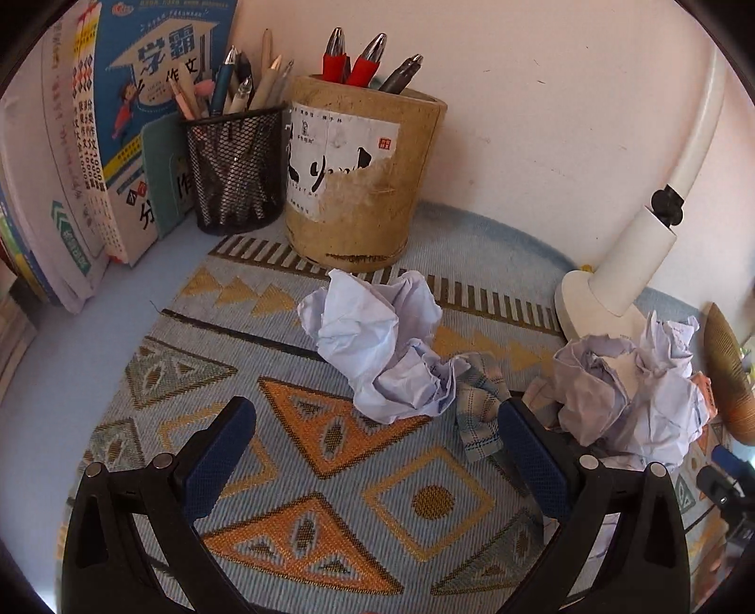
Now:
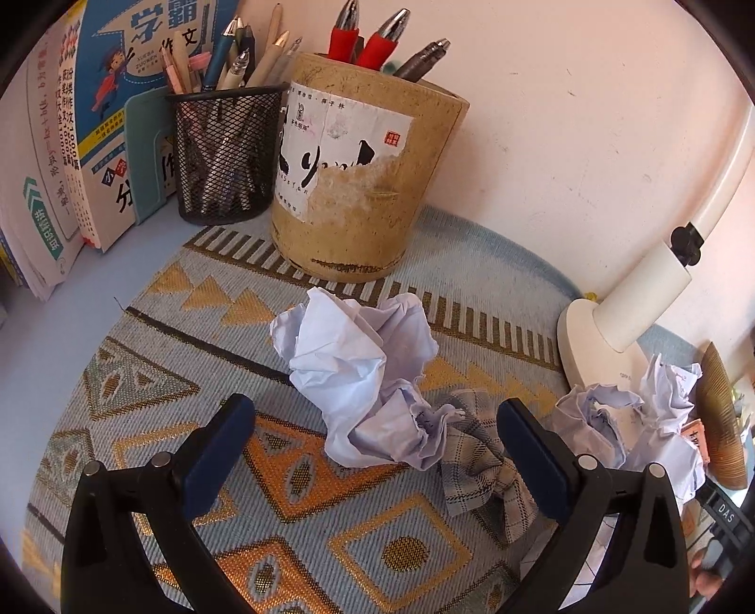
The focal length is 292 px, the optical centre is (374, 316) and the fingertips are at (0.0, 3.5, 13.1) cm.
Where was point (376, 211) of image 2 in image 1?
[378, 206]
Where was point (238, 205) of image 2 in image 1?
[253, 214]
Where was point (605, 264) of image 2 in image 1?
[595, 236]
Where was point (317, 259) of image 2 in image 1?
[331, 253]
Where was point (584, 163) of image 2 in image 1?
[561, 144]
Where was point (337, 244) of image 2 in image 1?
[347, 238]
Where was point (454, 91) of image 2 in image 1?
[436, 92]
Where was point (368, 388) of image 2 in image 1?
[385, 348]
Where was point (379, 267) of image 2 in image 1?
[386, 255]
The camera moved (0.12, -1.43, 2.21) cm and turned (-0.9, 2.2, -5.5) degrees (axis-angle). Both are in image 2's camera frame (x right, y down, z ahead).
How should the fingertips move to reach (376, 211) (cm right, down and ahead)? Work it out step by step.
In image 1: (378, 206)
Lens distortion: too large to triangulate
Estimated depth ≈ 13.9 cm
Right of the camera ≈ 0.1 cm
Down from the camera ≈ -5.2 cm
Offset = (right, down, depth) - fingertips = (0.1, -5.2, 13.9) - (0.0, 3.5, 13.1) = (0.1, -8.7, 0.8) cm
Between the fingers? no
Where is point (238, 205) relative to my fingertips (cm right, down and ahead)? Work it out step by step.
In image 1: (253, 214)
Lens distortion: too large to triangulate
Estimated depth ≈ 18.2 cm
Right of the camera ≈ -9.8 cm
Down from the camera ≈ -7.9 cm
Offset = (right, down, depth) - fingertips = (-9.8, -7.9, 18.2) - (0.0, 3.5, 13.1) = (-9.8, -11.4, 5.1) cm
Between the fingers? no
